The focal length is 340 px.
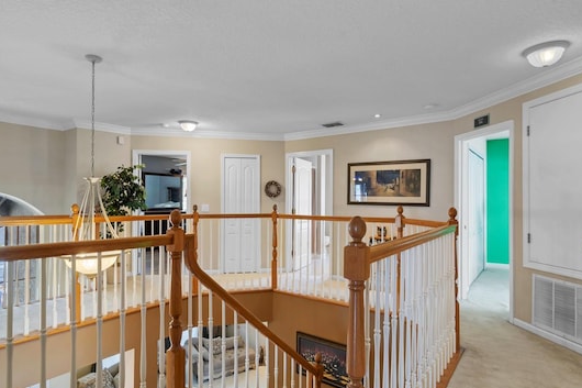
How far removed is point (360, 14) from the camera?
2.27 m

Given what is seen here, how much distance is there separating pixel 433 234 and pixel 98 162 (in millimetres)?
5106

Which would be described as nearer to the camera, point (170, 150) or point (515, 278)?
point (515, 278)

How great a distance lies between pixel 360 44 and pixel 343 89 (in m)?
1.09

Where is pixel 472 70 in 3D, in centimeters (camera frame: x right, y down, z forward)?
(170, -115, 328)

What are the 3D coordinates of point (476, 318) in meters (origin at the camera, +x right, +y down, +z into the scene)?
(2.07, 1.39, 3.88)

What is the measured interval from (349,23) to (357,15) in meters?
0.10

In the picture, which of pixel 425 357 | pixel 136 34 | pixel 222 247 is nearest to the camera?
pixel 425 357

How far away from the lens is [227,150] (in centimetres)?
613

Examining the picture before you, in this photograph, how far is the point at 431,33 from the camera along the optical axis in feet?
8.34

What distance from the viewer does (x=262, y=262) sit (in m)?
6.12

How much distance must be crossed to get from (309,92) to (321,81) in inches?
14.6

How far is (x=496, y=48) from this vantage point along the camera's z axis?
9.23 feet

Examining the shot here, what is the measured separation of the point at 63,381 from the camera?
4185 mm

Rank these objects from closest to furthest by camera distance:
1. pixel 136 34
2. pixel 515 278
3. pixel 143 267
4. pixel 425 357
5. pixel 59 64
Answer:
1. pixel 143 267
2. pixel 425 357
3. pixel 136 34
4. pixel 59 64
5. pixel 515 278

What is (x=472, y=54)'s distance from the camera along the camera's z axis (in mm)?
2911

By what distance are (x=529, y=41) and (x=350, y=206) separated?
10.8 ft

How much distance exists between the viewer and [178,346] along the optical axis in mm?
1767

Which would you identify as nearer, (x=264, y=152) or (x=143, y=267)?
(x=143, y=267)

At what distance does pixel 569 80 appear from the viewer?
10.5 ft

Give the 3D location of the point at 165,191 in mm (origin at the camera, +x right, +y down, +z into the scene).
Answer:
(-3229, -52, 8666)

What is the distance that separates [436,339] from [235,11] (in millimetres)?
2507

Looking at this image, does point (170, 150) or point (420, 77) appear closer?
point (420, 77)
